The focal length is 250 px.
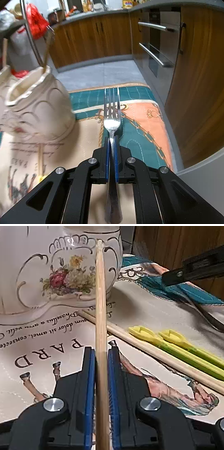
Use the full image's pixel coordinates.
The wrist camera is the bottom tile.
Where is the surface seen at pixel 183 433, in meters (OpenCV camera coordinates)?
(0.022, 0.030, 0.072)

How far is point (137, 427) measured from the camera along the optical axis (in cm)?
7.9

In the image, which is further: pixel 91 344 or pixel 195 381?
pixel 91 344

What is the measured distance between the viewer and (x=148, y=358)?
0.724ft

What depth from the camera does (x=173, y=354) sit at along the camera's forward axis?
22.6cm

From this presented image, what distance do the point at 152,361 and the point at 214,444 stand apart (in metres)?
0.146

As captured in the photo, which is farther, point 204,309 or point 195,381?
point 204,309

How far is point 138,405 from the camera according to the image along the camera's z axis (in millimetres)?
85

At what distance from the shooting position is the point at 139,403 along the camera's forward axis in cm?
8.6

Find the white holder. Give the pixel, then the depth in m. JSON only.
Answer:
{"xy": [7, 255], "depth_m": 0.180}

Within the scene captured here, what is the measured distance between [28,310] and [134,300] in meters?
0.133

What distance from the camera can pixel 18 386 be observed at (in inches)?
6.84

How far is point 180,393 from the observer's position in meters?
0.190

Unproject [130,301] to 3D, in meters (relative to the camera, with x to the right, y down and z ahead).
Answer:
(0.022, -0.043, 0.302)

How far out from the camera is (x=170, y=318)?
0.925ft

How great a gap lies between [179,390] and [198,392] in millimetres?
17

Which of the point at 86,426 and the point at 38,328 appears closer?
the point at 86,426

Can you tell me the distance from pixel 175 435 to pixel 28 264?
0.174m
